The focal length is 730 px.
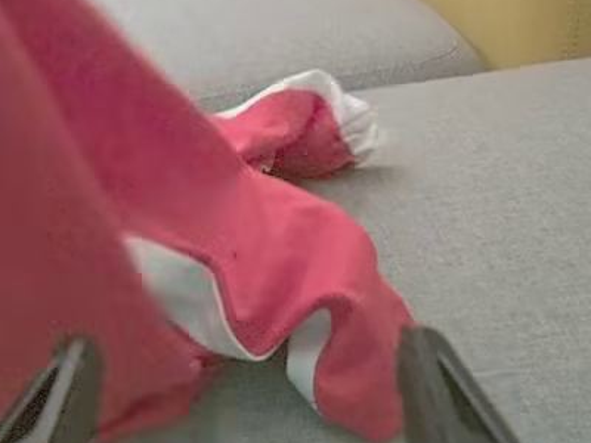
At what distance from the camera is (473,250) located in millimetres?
291

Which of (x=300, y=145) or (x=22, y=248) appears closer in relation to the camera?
(x=22, y=248)

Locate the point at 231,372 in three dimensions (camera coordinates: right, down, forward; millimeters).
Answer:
(-22, 51, 242)

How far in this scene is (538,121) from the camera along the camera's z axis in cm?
40.0

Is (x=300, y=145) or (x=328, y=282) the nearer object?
(x=328, y=282)

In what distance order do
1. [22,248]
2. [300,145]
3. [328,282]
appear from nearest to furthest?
[22,248] → [328,282] → [300,145]

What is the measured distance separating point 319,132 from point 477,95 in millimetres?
153

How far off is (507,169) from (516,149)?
2.3 centimetres

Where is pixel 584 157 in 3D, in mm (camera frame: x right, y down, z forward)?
(134, -29, 357)

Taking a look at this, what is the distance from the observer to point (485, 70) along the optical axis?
72.3 cm

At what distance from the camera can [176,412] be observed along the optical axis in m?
0.23

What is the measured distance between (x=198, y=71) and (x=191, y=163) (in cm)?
46.7

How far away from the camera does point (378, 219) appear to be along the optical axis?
1.042 ft

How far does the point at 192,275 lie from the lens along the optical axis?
21.6cm

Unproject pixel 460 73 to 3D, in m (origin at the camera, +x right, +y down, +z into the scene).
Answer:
(0.150, -0.134, 0.701)

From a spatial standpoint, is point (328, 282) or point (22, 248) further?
point (328, 282)

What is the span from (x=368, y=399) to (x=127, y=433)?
0.08m

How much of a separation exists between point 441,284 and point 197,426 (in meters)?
0.11

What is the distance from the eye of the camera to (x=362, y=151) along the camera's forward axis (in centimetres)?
36.0

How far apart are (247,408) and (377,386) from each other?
0.04 m

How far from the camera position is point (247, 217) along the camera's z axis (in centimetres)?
23.1

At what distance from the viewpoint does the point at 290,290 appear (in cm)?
21.7

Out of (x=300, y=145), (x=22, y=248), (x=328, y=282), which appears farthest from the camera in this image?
(x=300, y=145)
